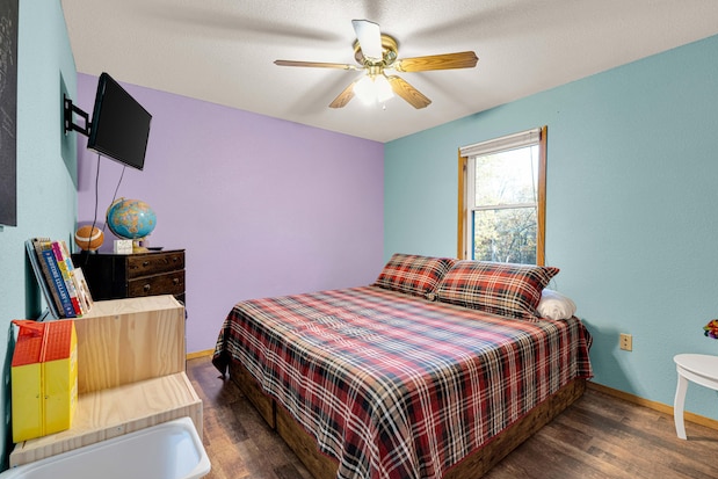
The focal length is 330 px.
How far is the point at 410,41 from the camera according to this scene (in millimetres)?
2064

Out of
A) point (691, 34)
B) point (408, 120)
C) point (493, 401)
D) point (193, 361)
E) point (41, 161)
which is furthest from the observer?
point (408, 120)

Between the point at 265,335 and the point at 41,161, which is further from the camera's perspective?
the point at 265,335

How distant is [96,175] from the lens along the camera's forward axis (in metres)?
2.58

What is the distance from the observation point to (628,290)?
7.69 ft

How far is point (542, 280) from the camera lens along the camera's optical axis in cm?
233

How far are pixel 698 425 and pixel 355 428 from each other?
2300mm

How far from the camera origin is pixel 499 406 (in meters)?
1.61

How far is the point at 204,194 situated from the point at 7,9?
2.44m

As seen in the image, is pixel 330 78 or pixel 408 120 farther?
pixel 408 120

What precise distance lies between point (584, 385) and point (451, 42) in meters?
2.60

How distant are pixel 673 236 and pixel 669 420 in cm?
118

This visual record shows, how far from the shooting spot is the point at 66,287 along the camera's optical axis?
1099 mm

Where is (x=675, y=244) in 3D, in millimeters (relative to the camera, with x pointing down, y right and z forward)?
(30, 2078, 2139)

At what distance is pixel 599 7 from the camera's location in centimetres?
175

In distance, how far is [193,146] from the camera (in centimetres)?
299

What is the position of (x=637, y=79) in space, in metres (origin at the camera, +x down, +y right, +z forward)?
(-1.12, 1.95, 2.28)

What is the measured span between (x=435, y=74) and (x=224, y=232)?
233 cm

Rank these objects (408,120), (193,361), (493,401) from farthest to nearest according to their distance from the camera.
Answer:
(408,120) > (193,361) > (493,401)

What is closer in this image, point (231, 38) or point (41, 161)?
point (41, 161)

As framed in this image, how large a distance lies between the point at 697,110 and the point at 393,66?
1.93m

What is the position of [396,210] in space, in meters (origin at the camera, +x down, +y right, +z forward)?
(-0.38, 0.48, 4.26)

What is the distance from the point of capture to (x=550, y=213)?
277 cm
